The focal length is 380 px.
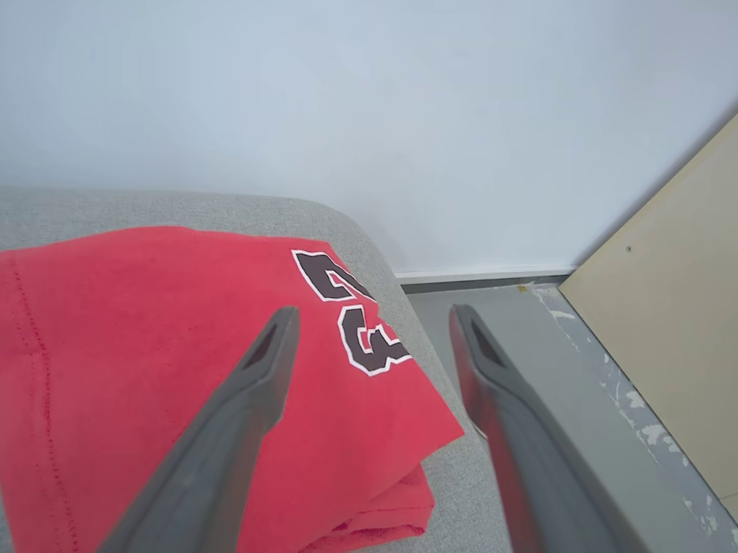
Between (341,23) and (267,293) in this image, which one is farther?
(341,23)

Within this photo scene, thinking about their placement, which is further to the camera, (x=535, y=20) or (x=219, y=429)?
(x=535, y=20)

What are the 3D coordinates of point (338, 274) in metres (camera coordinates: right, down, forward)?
(-0.019, -0.001, 0.242)

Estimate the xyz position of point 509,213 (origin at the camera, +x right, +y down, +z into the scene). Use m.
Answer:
(0.266, -0.119, 0.716)

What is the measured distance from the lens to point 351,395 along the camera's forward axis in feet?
0.609

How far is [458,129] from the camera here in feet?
1.768

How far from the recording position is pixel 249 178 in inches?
19.44

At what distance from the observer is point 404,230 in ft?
2.148

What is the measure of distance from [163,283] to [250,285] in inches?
1.55

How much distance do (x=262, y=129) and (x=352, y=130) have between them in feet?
0.362

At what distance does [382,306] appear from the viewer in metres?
0.333

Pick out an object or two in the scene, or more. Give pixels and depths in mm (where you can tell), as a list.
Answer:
- wall (278, 91): 432 mm
- floor (585, 407)

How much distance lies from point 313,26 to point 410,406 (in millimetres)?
384

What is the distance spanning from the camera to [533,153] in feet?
2.037

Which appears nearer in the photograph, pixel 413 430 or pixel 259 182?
pixel 413 430

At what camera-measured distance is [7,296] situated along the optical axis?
155mm

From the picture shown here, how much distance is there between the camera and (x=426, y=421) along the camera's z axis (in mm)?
214

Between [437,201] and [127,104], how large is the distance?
0.429 m
